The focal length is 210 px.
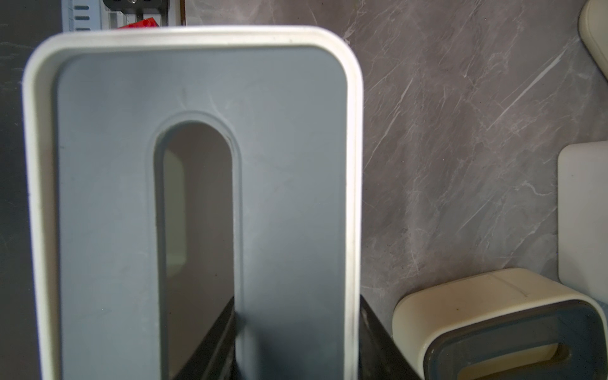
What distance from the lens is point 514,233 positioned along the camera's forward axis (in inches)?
11.25

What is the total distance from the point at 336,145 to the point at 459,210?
287 mm

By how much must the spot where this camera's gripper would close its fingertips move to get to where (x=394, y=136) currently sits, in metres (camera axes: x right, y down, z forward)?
(0.124, -0.110, 0.178)

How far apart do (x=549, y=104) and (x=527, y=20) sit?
0.10 meters

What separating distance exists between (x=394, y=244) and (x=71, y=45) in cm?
31.9

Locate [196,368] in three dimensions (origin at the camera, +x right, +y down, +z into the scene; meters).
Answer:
(-0.029, 0.049, 0.062)

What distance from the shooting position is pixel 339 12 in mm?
262

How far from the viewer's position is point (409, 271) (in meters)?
0.29

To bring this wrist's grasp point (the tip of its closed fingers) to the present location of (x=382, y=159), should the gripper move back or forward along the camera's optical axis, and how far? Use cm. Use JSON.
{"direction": "forward", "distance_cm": 18.0}

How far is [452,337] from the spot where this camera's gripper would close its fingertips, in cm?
22.0

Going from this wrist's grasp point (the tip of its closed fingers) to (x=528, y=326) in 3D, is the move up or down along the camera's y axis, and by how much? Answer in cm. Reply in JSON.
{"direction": "down", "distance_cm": 8.7}

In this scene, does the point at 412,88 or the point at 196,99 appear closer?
the point at 196,99

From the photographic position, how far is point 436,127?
0.27 meters

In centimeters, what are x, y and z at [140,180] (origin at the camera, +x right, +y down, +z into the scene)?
(-6.0, -0.2, 8.1)

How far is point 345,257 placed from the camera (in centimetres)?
8.5

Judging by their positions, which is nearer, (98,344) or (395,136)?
(98,344)

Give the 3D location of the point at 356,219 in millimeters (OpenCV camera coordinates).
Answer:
(23, 13, 84)

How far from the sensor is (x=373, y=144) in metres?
0.27

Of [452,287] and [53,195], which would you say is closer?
[53,195]

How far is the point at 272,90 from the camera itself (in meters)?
0.08

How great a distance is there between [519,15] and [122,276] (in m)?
0.46

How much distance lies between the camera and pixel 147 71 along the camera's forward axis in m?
0.08

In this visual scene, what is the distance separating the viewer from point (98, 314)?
0.281ft

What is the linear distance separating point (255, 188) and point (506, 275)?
344mm
